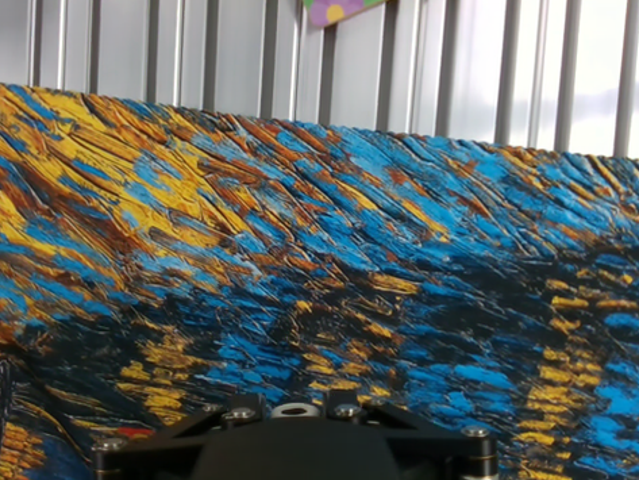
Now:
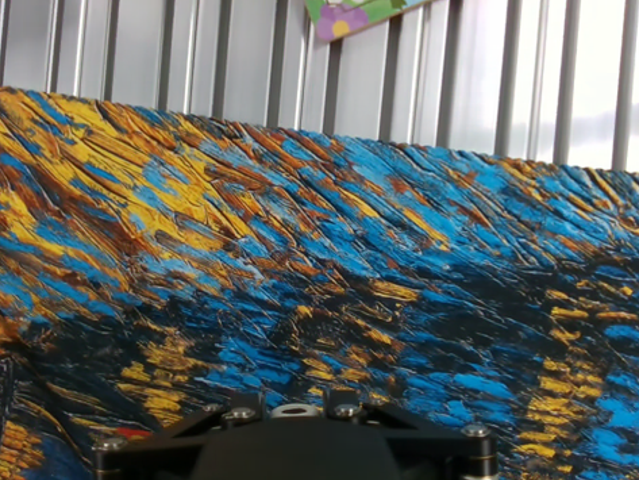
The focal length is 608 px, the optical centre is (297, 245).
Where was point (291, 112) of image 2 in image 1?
[285, 103]
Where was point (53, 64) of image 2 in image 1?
[34, 56]
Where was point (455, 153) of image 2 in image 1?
[455, 142]
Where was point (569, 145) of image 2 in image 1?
[570, 132]
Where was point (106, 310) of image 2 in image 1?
[102, 310]
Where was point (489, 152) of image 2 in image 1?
[489, 140]
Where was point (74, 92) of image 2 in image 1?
[59, 86]
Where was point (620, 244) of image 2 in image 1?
[621, 232]
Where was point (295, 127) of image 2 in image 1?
[290, 118]
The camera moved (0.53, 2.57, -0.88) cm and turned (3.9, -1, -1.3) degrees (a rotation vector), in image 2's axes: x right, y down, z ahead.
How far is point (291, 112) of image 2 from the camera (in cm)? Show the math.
Same point in image 1: (285, 103)
Lens distortion: small
Corrected for the turn = (285, 103) rotated by (-3.9, 1, 1.3) degrees = (298, 146)
Parallax in y = 146 - 112 = 34 px
Pixels from centre = 146 - 245 = -99 px
Depth = (focal length * move down - pixels from centre * move ahead) / parallax = (608 * 2.57 - (-99) * (-0.88)) / 34 = (1562.56 - 87.12) / 34 = 1475.44 / 34 = 43.4 cm
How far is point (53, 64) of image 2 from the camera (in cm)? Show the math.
Same point in image 1: (34, 56)
Lens distortion: small
Corrected for the turn = (34, 56) rotated by (-3.9, 1, 1.3) degrees = (55, 96)
Parallax in y = 96 - 64 = 32 px
Pixels from centre = 96 - 245 = -149 px
Depth = (focal length * move down - pixels from centre * move ahead) / parallax = (608 * 2.57 - (-149) * (-0.88)) / 32 = (1562.56 - 131.12) / 32 = 1431.44 / 32 = 44.7 cm
